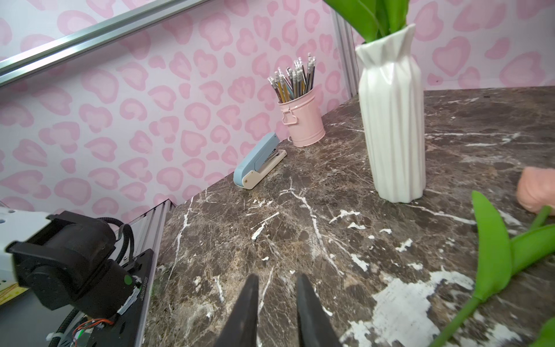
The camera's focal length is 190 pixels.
Counting only the direction the gripper points, the white ribbed vase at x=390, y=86 is ahead of the jaw tips by 5.5 inches.
Depth aside, aligning with the white ribbed vase needs a move of 4.2 inches to the right and 3.0 inches up.
Compared with the jaws, the pink pen cup is off to the right.
